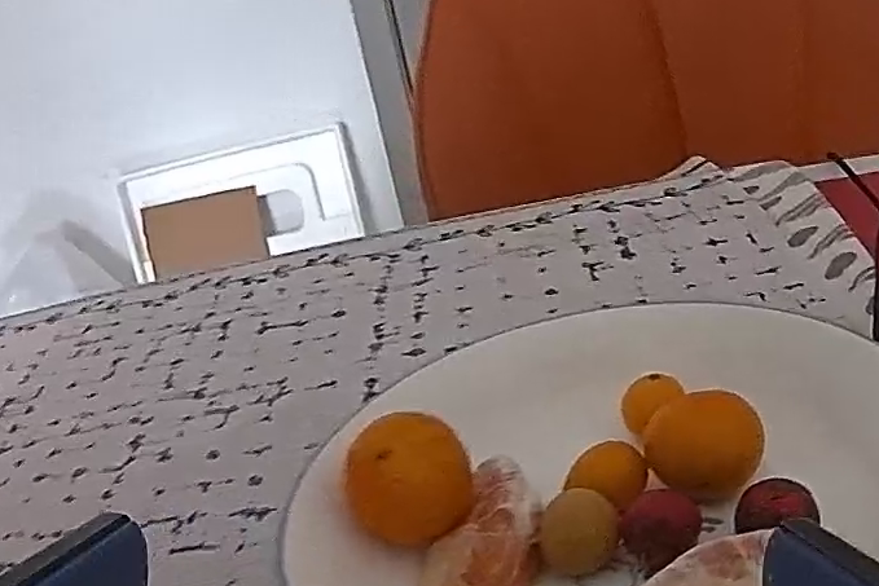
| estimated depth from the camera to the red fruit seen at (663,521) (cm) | 27.9 |
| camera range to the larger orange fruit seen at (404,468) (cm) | 29.6 |
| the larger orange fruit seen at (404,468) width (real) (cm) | 4.0 |
